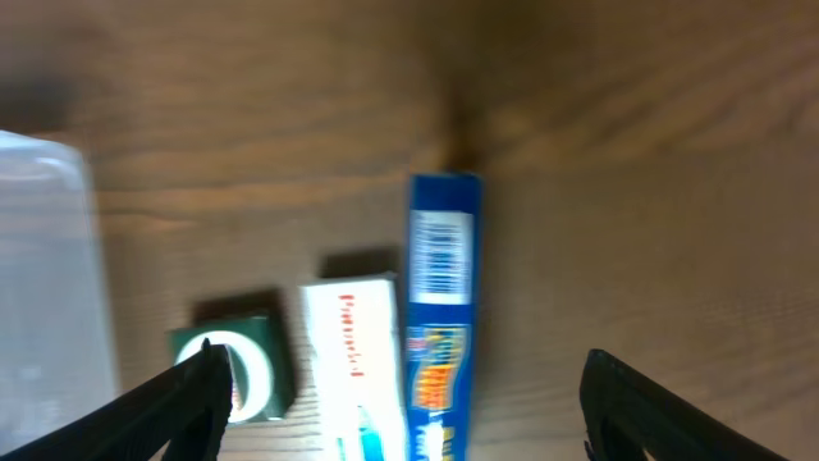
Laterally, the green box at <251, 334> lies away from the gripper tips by 9 cm left.
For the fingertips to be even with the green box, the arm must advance 12 cm.
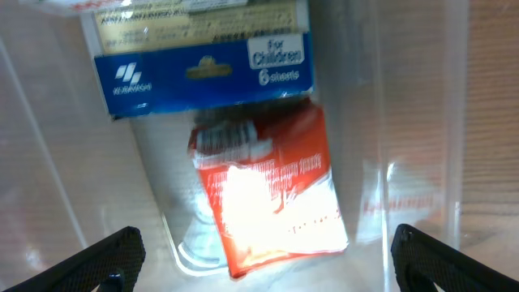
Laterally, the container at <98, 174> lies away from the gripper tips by 10 cm left.
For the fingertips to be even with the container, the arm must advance 7 cm.
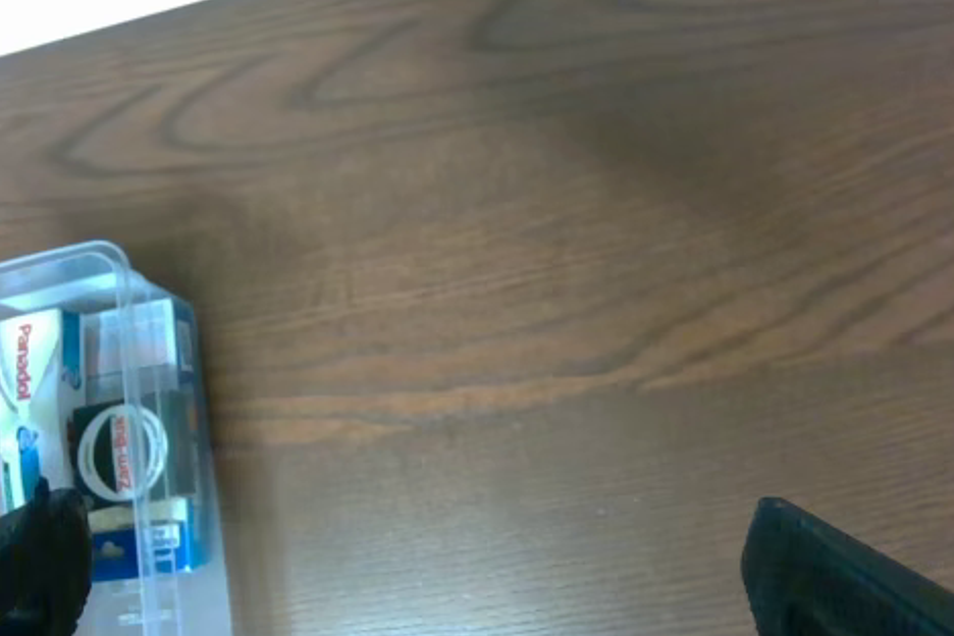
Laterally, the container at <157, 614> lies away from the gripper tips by 15 cm left.
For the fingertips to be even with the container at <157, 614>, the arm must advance 20 cm.
